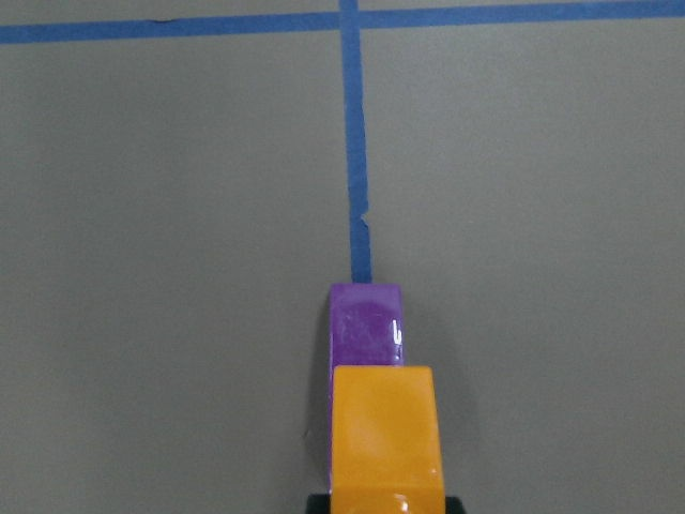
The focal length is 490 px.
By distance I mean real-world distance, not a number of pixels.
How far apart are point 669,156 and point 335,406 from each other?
21.4 cm

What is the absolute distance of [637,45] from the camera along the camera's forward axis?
255mm

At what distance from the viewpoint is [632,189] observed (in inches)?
9.68

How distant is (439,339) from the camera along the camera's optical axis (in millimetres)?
236

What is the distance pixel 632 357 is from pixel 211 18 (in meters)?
0.268

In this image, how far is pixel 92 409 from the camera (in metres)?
0.230

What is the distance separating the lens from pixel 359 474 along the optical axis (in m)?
0.141

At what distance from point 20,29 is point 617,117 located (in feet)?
1.012

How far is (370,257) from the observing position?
0.788 ft

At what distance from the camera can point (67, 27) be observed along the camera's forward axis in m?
0.254

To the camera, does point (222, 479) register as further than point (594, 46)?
No

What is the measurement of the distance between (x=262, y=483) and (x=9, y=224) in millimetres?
175

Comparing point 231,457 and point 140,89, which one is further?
point 140,89

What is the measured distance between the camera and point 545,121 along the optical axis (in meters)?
0.250

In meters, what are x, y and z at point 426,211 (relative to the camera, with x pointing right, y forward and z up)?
(0.041, 0.243, 0.022)

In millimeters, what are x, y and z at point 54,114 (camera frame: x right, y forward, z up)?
(-146, 248, 71)

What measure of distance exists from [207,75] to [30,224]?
0.114 m

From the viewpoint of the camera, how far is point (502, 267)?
24.0 cm

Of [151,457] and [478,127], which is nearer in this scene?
[151,457]

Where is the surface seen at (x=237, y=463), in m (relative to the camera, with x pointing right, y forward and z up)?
(-0.049, 0.228, -0.096)

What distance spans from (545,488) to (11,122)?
31.3 centimetres
